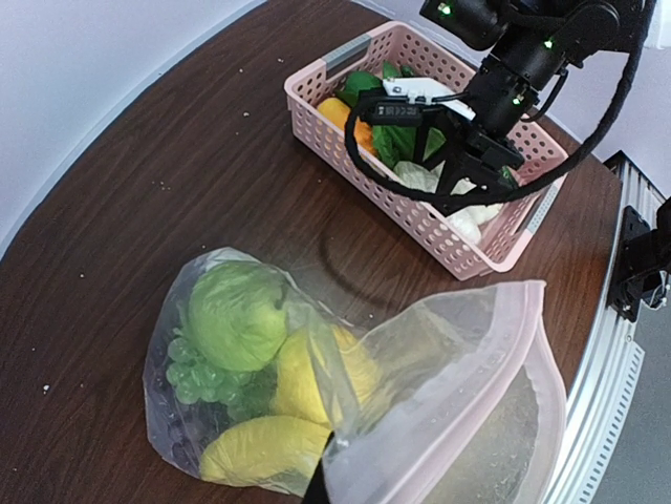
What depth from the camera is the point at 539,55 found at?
21.8 cm

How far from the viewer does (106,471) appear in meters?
0.27

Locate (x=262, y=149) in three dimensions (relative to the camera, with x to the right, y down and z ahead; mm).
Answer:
(-98, -135, 400)

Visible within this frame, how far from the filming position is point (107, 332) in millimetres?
314

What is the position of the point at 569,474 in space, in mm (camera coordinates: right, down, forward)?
(289, 270, 333)

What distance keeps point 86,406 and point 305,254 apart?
0.30 meters

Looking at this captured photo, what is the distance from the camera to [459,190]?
13.88 inches

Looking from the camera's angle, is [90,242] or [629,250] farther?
[629,250]

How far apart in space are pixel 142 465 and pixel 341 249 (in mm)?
317

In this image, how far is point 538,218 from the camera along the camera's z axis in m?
0.33

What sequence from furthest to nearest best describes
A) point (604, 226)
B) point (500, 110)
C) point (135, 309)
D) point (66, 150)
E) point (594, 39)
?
point (604, 226), point (66, 150), point (135, 309), point (500, 110), point (594, 39)

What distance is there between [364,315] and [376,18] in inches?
19.62

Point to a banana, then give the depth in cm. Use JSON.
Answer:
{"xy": [262, 452], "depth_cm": 15.1}

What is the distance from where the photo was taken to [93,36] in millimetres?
297

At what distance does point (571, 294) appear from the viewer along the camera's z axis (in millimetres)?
406

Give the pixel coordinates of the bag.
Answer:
(440, 400)

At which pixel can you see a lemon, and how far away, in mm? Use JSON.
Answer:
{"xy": [304, 368], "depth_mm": 153}

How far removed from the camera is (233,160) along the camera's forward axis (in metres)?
0.39

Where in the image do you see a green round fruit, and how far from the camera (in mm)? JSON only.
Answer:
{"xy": [236, 315], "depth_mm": 149}

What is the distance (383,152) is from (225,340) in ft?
0.91

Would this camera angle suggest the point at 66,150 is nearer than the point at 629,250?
Yes
